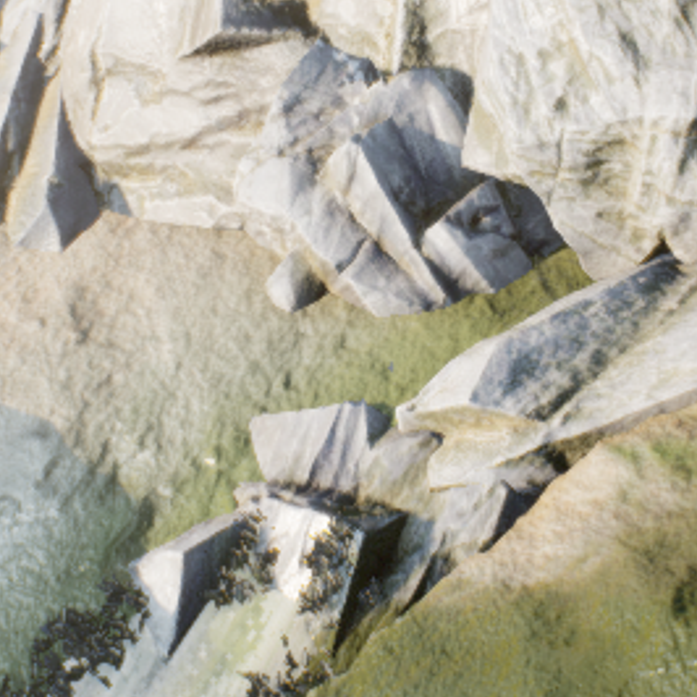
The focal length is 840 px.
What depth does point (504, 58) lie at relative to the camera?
1093cm

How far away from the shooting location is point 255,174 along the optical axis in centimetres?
1400

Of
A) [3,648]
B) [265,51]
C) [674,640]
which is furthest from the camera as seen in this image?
[265,51]

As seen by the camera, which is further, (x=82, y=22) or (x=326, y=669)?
(x=82, y=22)

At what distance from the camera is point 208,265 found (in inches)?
577

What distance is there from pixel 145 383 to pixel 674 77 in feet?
29.2

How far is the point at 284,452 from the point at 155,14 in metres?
9.42

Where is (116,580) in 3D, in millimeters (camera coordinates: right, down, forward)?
(-2831, 2751, 11017)

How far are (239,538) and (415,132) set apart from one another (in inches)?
249

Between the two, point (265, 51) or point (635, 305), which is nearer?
point (635, 305)

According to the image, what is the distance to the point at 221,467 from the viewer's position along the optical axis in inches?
465

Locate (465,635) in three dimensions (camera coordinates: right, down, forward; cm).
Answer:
(108, 254, 812)

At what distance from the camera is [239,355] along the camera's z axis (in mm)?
13074

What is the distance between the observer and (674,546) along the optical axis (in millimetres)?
7759

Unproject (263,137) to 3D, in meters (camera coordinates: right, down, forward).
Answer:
(-1.44, -3.65, 13.99)

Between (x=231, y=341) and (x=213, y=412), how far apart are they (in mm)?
1300

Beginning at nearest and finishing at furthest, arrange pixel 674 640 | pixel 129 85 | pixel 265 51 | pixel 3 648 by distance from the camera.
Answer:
pixel 674 640 < pixel 3 648 < pixel 265 51 < pixel 129 85

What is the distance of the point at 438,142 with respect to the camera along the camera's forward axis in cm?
1250

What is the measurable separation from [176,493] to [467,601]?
487 centimetres

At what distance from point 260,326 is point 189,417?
1765 mm

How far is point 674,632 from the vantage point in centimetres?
692

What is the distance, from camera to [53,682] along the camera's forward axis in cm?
1063

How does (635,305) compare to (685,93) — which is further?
(635,305)
